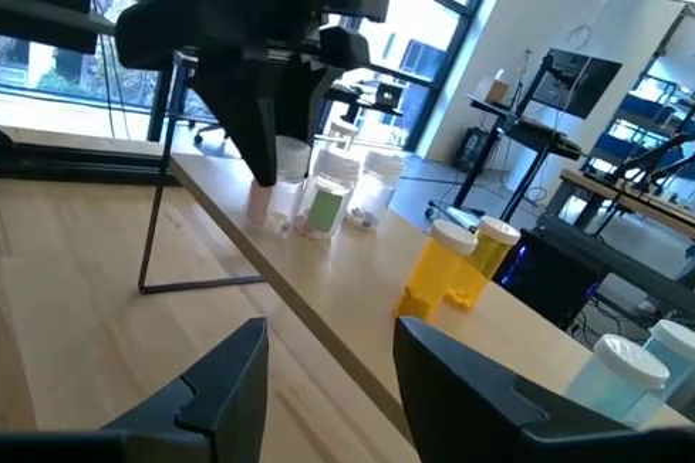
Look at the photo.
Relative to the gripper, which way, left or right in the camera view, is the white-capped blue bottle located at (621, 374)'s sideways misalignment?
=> right
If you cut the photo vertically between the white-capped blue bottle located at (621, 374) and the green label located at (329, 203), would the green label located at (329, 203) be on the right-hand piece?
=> no
